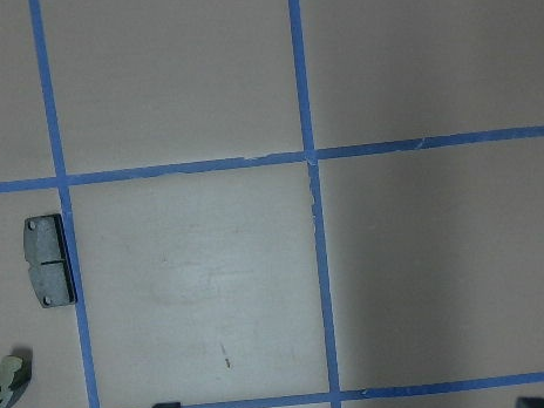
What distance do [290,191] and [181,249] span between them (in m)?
0.120

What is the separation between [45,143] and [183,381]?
26.7cm

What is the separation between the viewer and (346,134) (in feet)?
1.674

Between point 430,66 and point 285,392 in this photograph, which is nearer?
point 430,66

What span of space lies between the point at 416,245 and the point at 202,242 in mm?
207

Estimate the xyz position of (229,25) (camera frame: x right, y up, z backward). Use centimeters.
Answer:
(-3.9, 16.5, -51.0)

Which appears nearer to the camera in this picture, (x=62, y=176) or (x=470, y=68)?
(x=470, y=68)

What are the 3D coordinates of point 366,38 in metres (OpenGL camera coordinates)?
(0.087, 0.153, -0.501)

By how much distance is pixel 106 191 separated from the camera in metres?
0.533

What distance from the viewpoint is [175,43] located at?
0.515 meters

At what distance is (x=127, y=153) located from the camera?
52.8cm

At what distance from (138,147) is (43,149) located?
9.1 centimetres

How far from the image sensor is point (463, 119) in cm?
50.0

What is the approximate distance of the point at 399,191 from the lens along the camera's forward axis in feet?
1.676

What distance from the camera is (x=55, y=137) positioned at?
0.532 metres

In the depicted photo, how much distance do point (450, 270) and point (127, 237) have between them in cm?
31.4

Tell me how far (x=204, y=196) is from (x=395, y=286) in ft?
0.668

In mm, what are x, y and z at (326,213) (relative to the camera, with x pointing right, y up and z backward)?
(52, -10, -518)

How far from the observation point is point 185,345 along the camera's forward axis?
540mm

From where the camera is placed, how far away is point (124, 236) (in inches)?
21.07
